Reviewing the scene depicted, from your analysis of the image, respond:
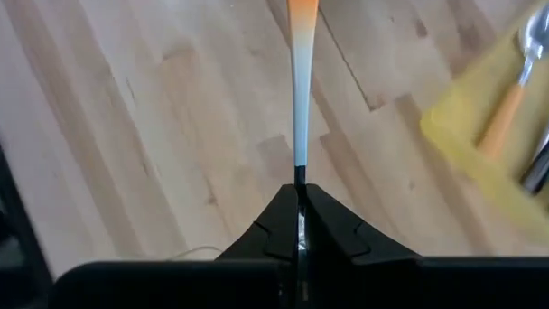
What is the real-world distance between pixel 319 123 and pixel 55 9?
30.9 cm

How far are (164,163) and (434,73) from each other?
28.5cm

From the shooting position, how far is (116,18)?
1.020ft

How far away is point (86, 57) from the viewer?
1.020 feet

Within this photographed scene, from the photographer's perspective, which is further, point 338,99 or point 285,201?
point 338,99

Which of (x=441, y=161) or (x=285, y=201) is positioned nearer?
(x=285, y=201)

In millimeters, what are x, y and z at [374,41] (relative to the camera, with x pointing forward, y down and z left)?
(292, -114, -101)

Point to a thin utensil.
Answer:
(300,98)

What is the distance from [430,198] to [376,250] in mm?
256

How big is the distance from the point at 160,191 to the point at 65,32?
0.659ft

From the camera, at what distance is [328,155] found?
291mm

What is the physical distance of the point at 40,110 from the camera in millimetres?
311

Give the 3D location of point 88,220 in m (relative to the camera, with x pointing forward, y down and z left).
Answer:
(0.302, 0.068, 0.190)

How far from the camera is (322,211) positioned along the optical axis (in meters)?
0.084

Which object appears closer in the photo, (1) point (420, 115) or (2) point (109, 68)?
(1) point (420, 115)

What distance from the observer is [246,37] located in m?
0.301

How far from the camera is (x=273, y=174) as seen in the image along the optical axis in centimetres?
29.3

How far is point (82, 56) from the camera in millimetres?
311
